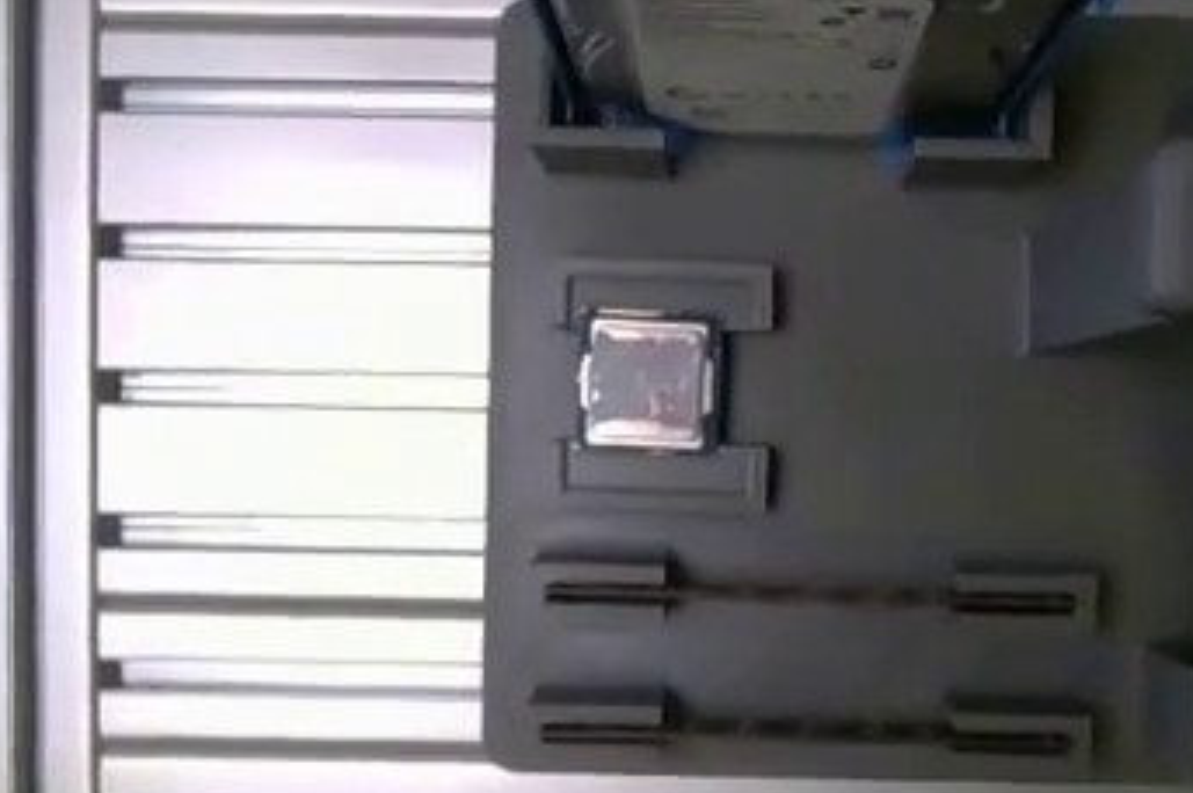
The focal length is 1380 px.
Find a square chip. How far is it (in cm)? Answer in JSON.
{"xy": [645, 366], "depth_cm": 35.5}
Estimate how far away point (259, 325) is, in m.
0.373
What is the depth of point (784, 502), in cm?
36.7
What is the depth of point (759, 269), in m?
0.356
